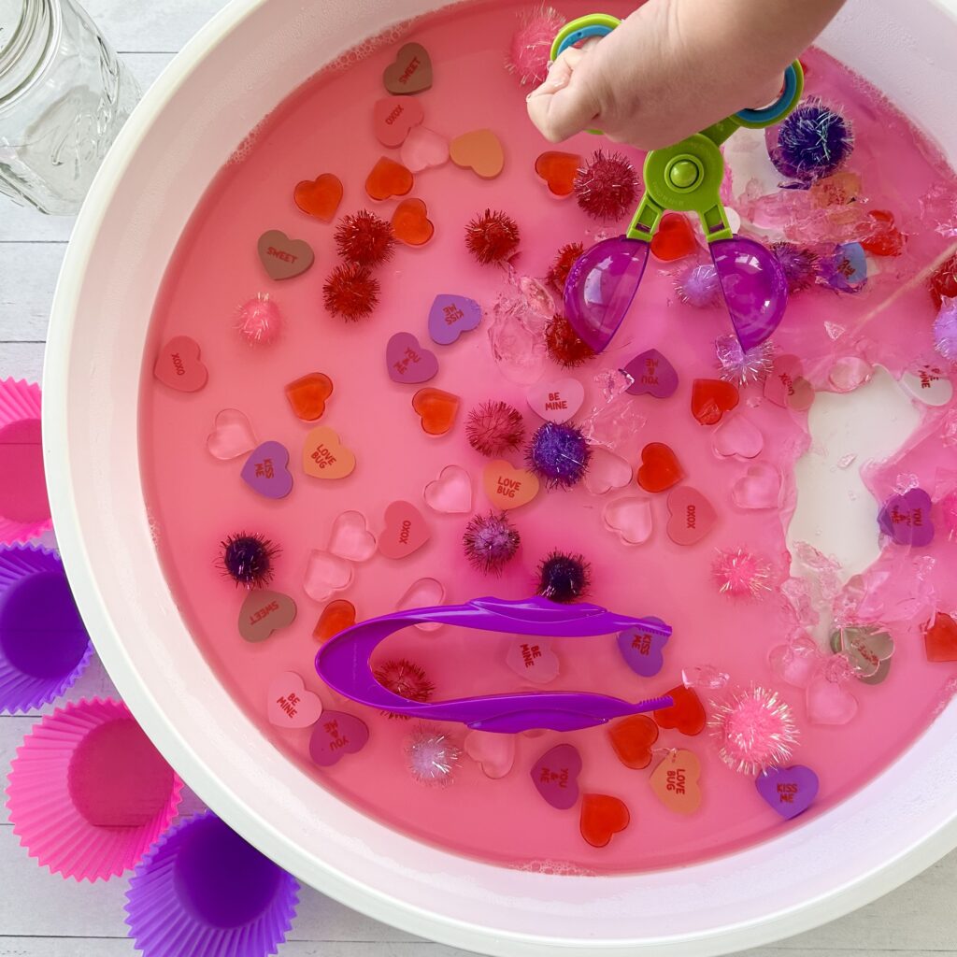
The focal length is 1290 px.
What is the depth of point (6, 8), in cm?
52.3
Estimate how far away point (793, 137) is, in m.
0.514
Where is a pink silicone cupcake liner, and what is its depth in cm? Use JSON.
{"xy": [91, 792], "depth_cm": 55.8}
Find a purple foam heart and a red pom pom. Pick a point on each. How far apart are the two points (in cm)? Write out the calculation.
Purple foam heart: pixel (558, 775), depth ~ 52.4 cm
Red pom pom: pixel (607, 186), depth ~ 52.0 cm
Gap across the image ~ 23.9 cm
Depth gap = 52.4 - 52.0 = 0.4 cm
Straight-line distance = sqrt(gap across the image**2 + depth gap**2) = sqrt(23.9**2 + 0.4**2) = 23.9 cm
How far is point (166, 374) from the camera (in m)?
0.532
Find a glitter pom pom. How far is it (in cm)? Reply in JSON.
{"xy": [753, 731], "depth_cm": 51.5}
